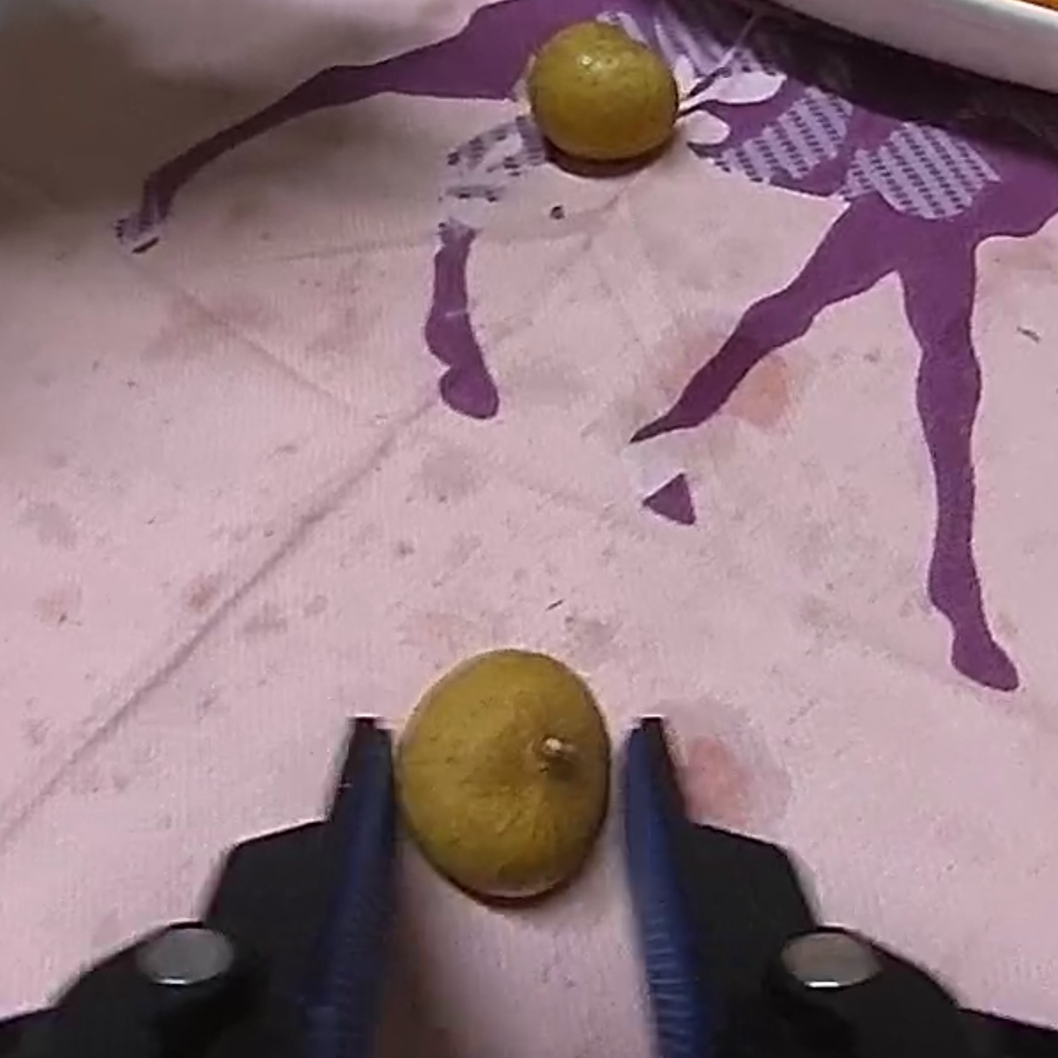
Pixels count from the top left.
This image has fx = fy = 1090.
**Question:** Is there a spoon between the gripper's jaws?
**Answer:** No, there is a round fruit between the jaws.

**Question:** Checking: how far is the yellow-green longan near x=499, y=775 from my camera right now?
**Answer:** Approximately 0.109 m.

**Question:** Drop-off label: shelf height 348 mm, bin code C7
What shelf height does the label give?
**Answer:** 348 mm

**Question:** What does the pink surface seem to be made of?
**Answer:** Fabric, like a cloth

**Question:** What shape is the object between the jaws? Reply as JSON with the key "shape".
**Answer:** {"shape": "round"}

